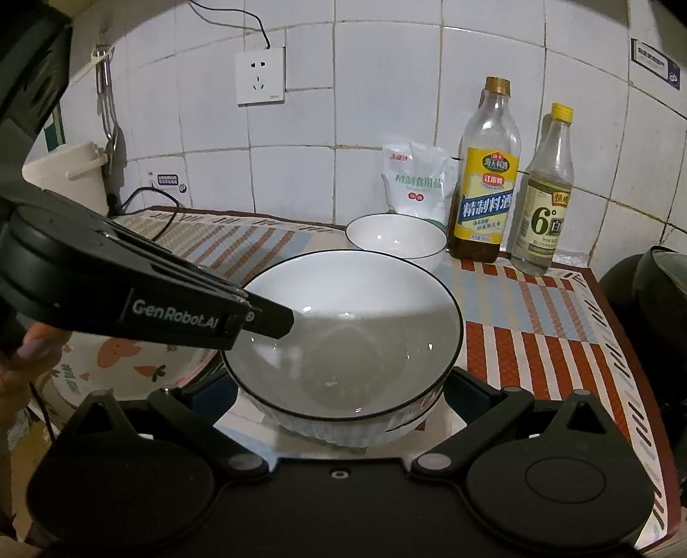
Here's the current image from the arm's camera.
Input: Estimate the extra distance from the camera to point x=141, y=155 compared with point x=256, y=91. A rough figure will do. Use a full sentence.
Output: Measured from the camera, point x=141, y=155 sits behind point x=256, y=91 by 115mm.
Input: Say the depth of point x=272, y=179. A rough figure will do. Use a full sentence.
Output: Looking through the camera, point x=272, y=179 is about 511mm away.
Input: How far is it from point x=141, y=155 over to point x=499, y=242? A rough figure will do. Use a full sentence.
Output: Point x=141, y=155 and point x=499, y=242 are 703mm apart.
